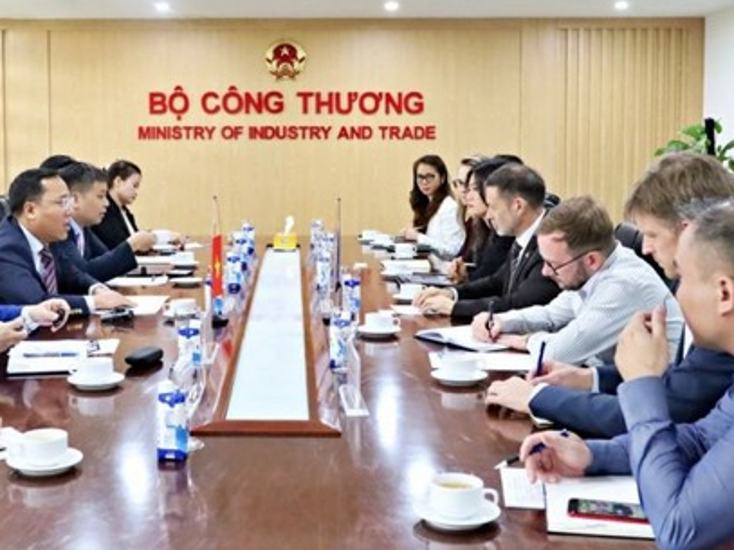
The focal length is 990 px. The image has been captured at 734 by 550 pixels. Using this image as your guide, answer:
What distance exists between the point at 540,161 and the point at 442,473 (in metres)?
9.62

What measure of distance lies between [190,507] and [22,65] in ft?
32.3

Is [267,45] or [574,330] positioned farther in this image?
[267,45]

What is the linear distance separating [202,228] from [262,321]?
7.47 meters

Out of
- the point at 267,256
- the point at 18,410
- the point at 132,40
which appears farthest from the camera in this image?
the point at 132,40

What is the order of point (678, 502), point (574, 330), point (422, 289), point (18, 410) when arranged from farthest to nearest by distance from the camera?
point (422, 289), point (574, 330), point (18, 410), point (678, 502)

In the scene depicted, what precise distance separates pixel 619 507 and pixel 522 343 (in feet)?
4.35

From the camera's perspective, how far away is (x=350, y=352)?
2.60 meters

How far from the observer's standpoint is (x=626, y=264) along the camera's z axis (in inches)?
116

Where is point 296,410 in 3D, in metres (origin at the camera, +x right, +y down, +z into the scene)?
(-0.17, 0.32, 2.35)

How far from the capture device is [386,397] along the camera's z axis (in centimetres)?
250

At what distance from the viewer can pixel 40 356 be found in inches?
111

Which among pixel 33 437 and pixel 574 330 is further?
pixel 574 330

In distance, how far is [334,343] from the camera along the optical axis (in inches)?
107

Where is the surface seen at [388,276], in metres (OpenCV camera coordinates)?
(0.10, 0.01, 4.87)

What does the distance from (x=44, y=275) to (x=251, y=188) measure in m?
6.88

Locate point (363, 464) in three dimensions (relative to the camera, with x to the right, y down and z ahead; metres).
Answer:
(-0.01, 0.37, 1.98)

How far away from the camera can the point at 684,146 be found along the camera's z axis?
33.0 feet

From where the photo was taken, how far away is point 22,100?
10.6m

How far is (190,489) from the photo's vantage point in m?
1.82

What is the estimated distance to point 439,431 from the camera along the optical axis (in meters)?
2.20

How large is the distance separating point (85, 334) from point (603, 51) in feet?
29.3

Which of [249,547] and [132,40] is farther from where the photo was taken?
[132,40]
